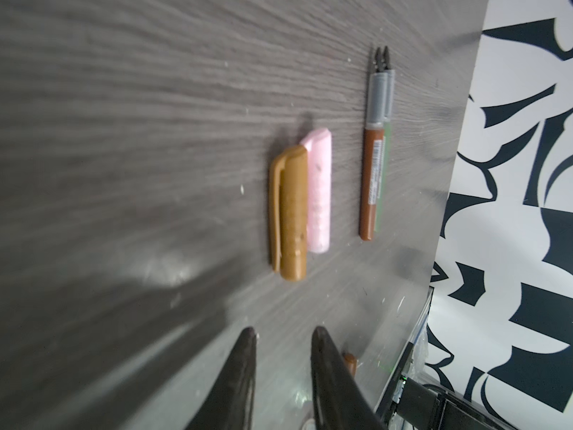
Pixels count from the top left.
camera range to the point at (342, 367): 7 cm.
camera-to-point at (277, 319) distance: 13 cm.
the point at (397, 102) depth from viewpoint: 20 cm.
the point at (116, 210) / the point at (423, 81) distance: 28 cm.
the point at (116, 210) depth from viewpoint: 6 cm.
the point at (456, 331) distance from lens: 68 cm.
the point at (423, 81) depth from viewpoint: 24 cm.
